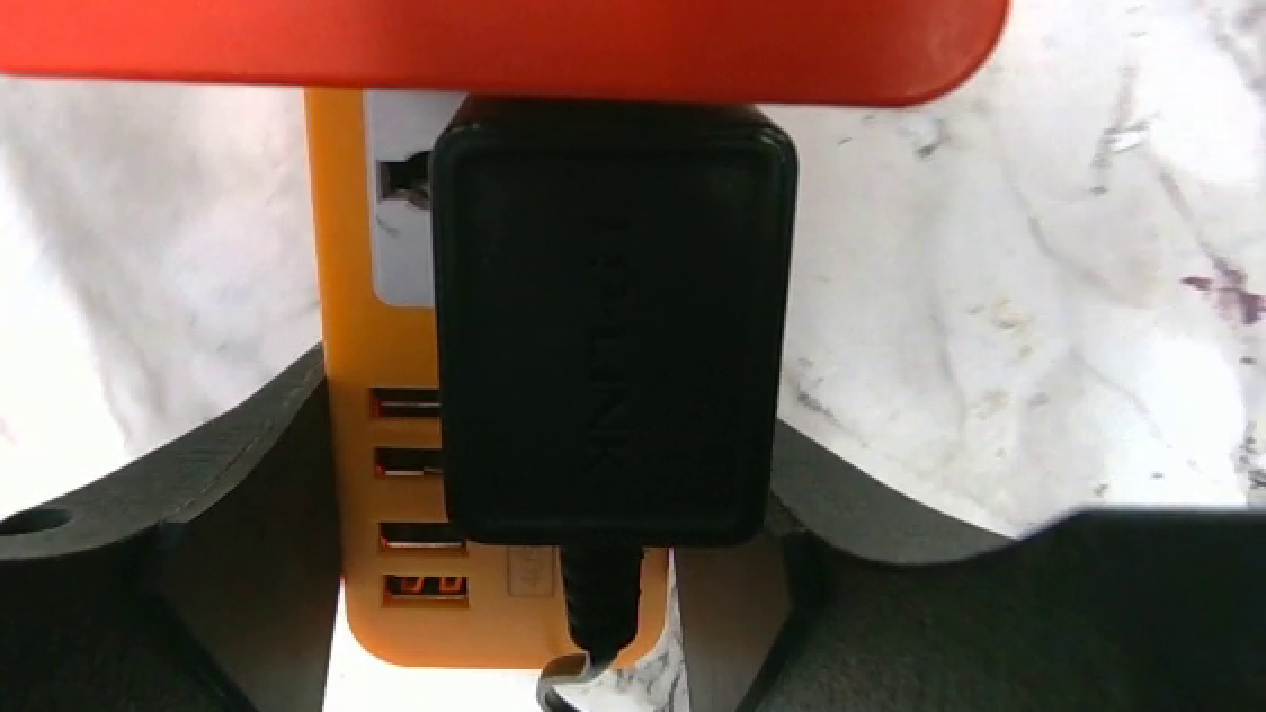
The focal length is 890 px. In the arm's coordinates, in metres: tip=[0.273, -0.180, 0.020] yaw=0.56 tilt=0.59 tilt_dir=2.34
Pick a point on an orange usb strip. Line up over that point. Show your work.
Orange usb strip: at (433, 598)
Where the gripper would land: (518, 345)
Gap right in the picture ~ -0.007 m
Gap up in the picture ~ -0.024 m
Picture right, in the arm's axes = (cos(yaw), sin(yaw)) = (cos(0.56), sin(0.56)) = (0.847, 0.531)
Picture up, in the arm's axes = (-sin(yaw), cos(yaw)) = (-0.531, 0.847)
Move = gap right * picture right + gap up * picture up = -0.007 * (0.847, 0.531) + (-0.024) * (-0.531, 0.847) = (0.007, -0.024) m
Target = tip + move = (0.273, -0.180) + (0.007, -0.024) = (0.280, -0.204) m
Distance to move = sqrt(0.007**2 + (-0.024)**2) = 0.025 m
Lined up to begin with (within 0.02 m)? 0.025 >= 0.02, so no
